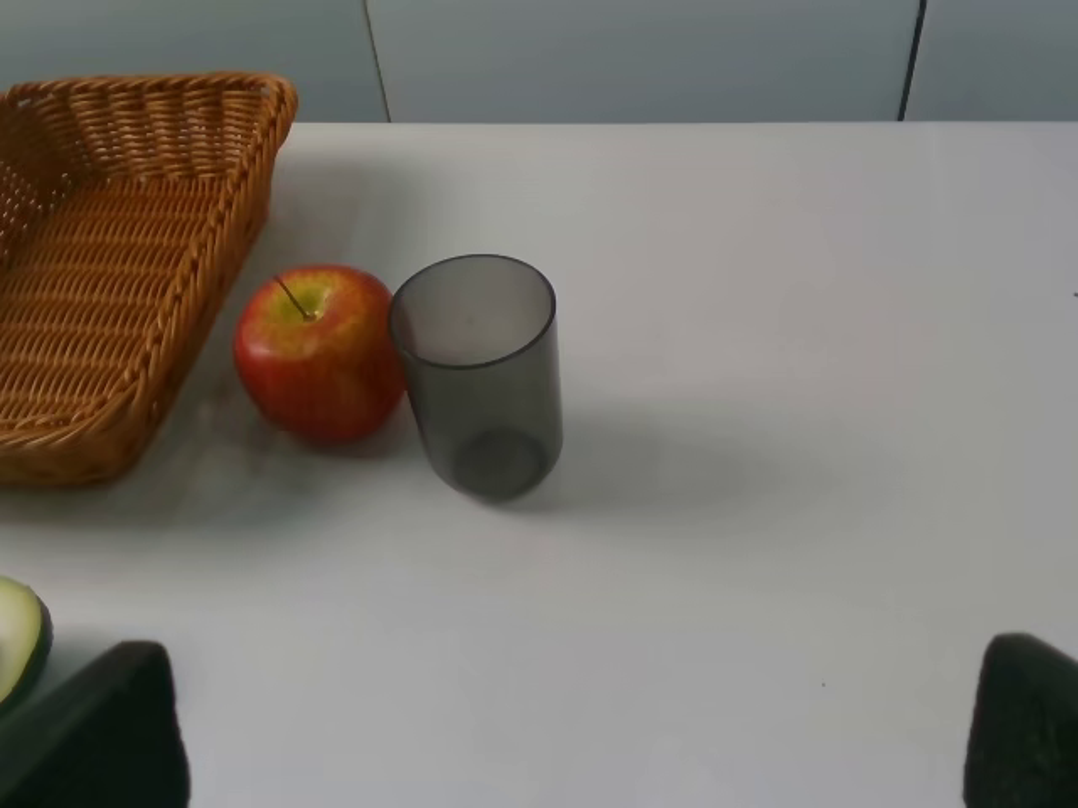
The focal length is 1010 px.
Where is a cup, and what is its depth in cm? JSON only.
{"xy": [475, 376], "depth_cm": 38.7}
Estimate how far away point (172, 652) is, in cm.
41.9
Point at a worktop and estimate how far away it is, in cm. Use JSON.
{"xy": [809, 337], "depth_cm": 51.3}
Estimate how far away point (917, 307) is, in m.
0.522
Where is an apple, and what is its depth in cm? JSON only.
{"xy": [322, 352], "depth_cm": 44.1}
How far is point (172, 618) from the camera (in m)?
0.429
